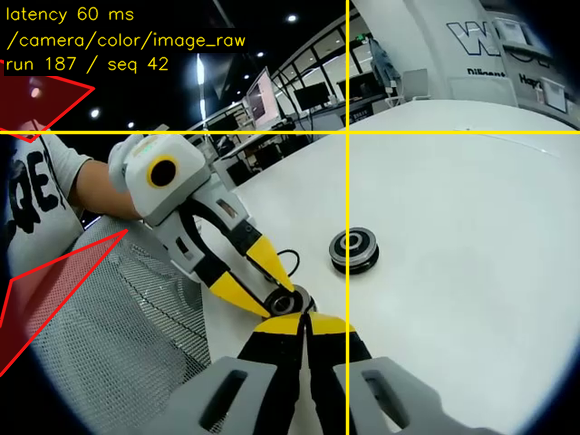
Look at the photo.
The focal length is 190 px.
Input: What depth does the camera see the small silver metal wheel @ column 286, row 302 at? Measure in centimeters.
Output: roughly 13.8 cm
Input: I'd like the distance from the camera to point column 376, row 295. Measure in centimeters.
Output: roughly 12.8 cm
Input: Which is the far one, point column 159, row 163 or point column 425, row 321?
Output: point column 159, row 163
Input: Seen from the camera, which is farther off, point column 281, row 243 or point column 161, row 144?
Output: point column 281, row 243
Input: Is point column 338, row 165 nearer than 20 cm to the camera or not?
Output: no
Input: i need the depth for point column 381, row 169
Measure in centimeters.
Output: roughly 28.6 cm
